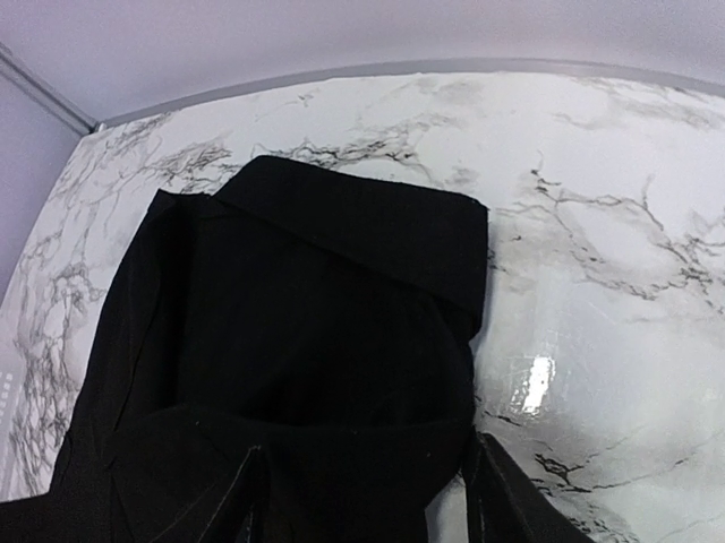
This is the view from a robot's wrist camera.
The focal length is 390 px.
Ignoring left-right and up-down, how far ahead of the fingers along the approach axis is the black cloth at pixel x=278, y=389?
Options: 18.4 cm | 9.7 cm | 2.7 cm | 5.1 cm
5.1 cm
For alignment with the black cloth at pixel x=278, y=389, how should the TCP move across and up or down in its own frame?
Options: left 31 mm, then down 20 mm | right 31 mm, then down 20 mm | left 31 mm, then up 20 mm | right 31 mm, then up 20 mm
left 31 mm, then down 20 mm
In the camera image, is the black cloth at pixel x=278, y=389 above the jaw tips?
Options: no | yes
yes
